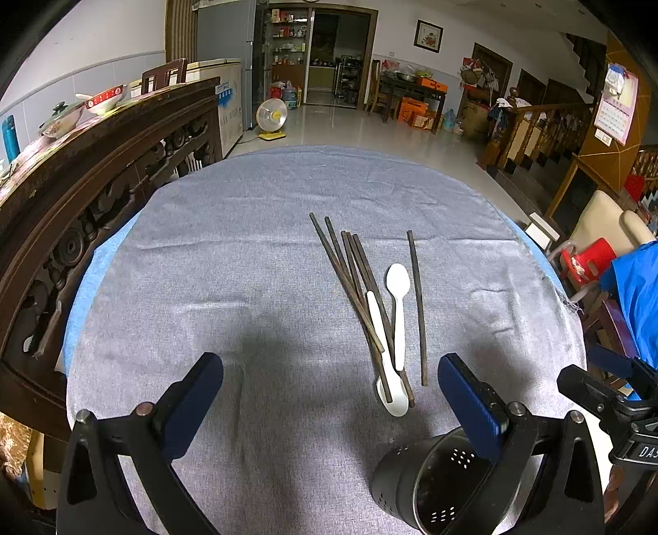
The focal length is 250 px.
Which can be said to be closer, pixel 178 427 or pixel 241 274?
pixel 178 427

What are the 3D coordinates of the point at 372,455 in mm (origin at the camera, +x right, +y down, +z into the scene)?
(40, 156, 189)

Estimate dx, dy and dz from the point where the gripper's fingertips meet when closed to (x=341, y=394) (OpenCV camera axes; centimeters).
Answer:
(1.3, 7.2, 9.6)

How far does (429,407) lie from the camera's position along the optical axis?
0.725 ft

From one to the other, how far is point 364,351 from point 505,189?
3.085m

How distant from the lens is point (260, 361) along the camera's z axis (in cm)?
23.9

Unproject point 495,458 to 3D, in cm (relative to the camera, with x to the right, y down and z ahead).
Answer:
(5.2, 5.5, 5.2)

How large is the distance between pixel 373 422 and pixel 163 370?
219 mm

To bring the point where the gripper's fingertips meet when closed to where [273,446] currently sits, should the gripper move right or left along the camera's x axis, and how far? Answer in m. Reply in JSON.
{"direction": "left", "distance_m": 0.049}

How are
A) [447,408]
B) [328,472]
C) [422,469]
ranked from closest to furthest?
[422,469]
[328,472]
[447,408]

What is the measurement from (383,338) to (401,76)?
4179 mm

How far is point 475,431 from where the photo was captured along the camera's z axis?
68 millimetres

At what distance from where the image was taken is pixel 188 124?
0.533 meters

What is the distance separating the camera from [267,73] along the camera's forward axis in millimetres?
2499

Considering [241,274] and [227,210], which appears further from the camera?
[227,210]

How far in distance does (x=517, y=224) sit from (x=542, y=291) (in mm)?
2047

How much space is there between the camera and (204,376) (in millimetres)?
88

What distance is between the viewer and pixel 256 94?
2.232m

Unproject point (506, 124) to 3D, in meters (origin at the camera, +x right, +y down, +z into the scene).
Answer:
(2.169, -1.943, 2.048)

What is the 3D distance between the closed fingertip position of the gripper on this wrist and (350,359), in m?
0.130

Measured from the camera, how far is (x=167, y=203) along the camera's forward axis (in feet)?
1.297

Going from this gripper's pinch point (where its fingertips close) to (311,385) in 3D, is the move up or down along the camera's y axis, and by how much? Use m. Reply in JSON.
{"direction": "down", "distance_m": 0.064}

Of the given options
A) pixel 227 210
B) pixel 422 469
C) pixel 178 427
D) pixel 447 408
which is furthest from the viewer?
pixel 227 210

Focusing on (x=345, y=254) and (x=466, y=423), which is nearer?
(x=466, y=423)

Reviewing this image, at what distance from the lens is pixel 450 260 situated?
0.364 metres

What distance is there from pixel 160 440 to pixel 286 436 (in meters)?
0.168

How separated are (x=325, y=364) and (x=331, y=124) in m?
3.392
